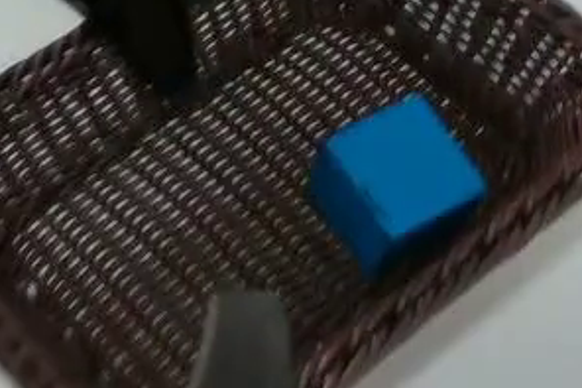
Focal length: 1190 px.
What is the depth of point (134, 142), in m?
0.637
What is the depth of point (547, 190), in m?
0.529
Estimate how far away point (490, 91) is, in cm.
62.8
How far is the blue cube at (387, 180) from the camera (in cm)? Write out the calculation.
True span ≈ 7.5 cm
Opposite edges: (326, 223), (451, 137)
Apparent span = √((451 - 326)² + (223 - 137)²) = 152 px
Depth = focal length × true span / apparent span = 1190 × 7.5 / 152 = 58.7 cm
